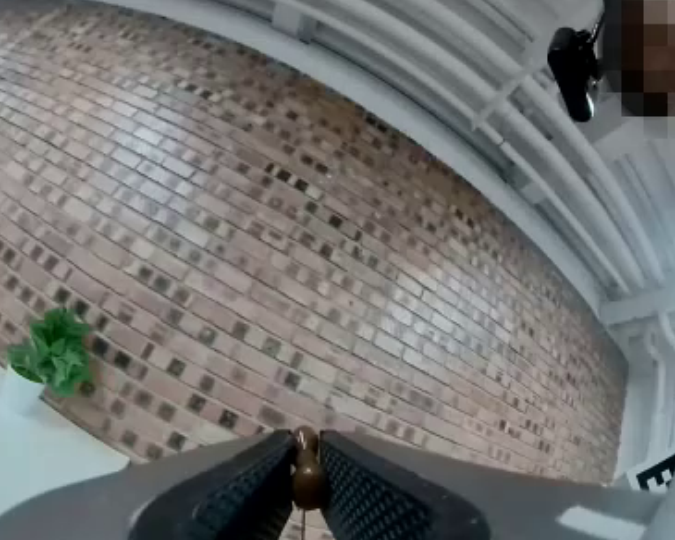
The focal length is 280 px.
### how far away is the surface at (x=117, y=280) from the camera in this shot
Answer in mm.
~659 mm

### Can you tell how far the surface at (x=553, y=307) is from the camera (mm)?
~1422 mm

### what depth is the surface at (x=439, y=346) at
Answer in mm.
~1009 mm

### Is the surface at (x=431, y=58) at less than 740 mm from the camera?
nope

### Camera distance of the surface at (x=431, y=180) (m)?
~1.277 m

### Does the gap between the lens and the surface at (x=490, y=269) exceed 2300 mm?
nope

